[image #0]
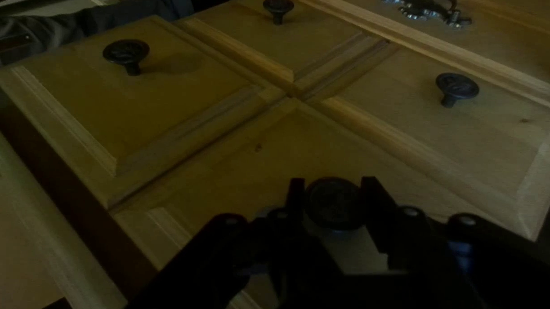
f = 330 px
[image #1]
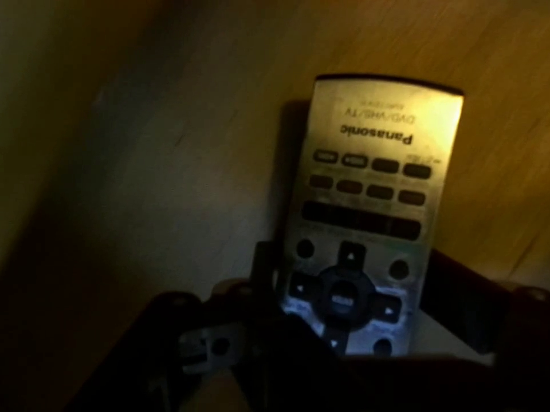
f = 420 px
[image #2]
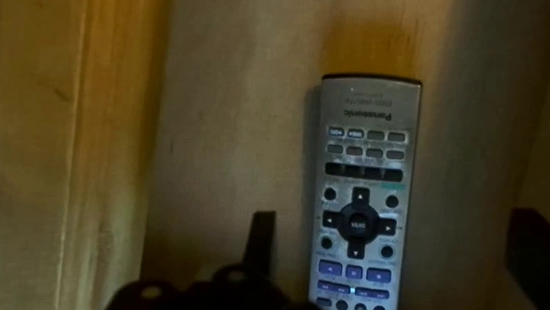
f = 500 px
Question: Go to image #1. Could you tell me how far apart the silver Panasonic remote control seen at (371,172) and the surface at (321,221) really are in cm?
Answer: 2.3 cm

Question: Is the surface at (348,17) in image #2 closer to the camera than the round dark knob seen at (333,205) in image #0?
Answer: nope

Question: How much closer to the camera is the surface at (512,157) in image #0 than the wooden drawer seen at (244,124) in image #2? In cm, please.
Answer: 8.1 cm

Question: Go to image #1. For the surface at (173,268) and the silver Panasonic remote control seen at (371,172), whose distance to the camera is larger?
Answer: the surface at (173,268)

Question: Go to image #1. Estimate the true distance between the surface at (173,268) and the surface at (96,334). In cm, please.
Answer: 5.0 cm

